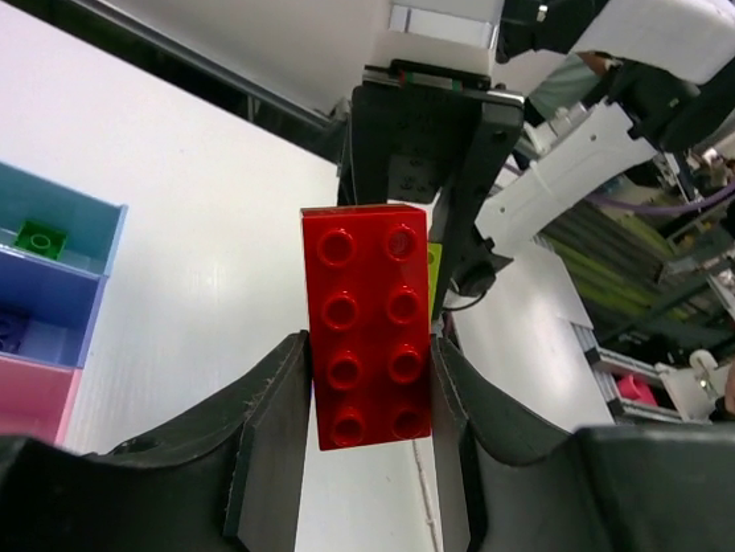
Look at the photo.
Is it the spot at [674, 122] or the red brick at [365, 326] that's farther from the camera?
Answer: spot at [674, 122]
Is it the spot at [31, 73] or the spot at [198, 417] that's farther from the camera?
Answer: spot at [31, 73]
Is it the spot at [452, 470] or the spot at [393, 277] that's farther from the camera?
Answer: spot at [393, 277]
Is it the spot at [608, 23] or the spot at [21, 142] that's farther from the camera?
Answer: spot at [21, 142]
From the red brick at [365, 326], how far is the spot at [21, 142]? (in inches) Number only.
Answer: 19.2
